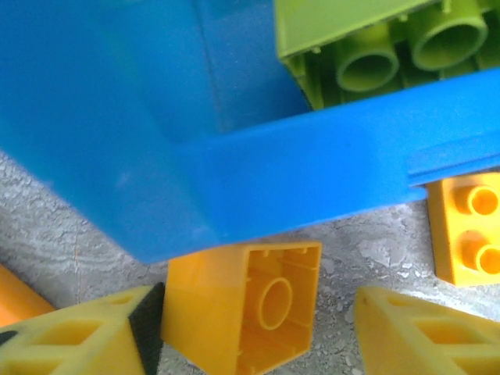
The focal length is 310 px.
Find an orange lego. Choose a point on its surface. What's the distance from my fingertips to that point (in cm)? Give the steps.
Where the fingertips would meet: pixel (258, 303), depth ≈ 9.3 cm
Orange lego: pixel (240, 301), depth ≈ 6.6 cm
Ahead = object depth - fingertip depth = 6.6 - 9.3 = -2.7 cm
Right of the fingertips ≈ -0.4 cm
Down from the fingertips ≈ -1.1 cm
Total distance = √(ahead² + right² + down²) = √((-2.7)² + (-0.4)² + (-1.1)²) = 2.9 cm
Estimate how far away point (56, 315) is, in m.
0.071
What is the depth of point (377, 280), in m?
0.095
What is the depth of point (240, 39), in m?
0.095
